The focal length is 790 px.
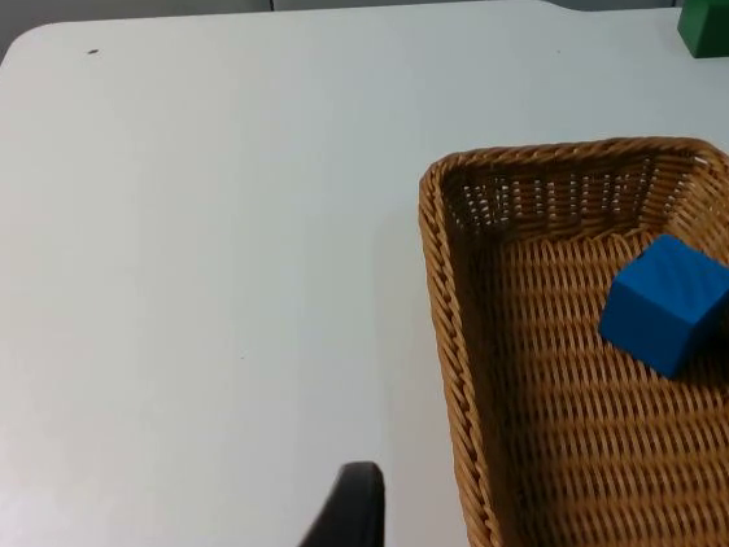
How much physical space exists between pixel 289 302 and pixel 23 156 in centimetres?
27.9

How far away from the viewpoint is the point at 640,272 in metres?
0.438

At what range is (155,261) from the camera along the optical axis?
0.562 metres

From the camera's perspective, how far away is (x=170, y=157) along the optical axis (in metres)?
0.640

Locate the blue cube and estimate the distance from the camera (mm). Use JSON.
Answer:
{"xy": [671, 305], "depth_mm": 422}

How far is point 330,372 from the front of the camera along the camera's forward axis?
1.596 feet

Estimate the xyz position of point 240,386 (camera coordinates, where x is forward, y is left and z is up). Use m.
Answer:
(0.484, 0.075, -0.069)

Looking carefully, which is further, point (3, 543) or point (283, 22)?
point (283, 22)

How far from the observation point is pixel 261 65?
0.721 m

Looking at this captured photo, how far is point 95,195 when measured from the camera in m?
0.614

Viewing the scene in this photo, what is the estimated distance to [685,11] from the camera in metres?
0.690

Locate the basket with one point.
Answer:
[488, 394]

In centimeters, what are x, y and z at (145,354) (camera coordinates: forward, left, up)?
(50.6, 13.7, -5.1)

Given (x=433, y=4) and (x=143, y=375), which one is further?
(x=433, y=4)

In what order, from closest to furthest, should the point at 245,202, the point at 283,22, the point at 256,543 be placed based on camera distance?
1. the point at 256,543
2. the point at 245,202
3. the point at 283,22

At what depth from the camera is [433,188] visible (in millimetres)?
494

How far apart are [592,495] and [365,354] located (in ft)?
0.522

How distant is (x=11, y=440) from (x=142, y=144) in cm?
27.2

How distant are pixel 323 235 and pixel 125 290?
14.0 centimetres
